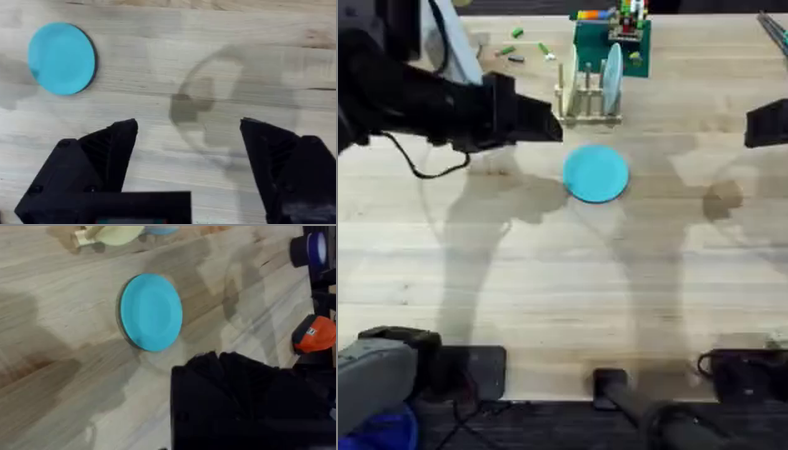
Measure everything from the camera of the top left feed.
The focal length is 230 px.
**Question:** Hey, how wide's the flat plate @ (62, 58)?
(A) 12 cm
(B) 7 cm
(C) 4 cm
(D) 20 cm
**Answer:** (A)

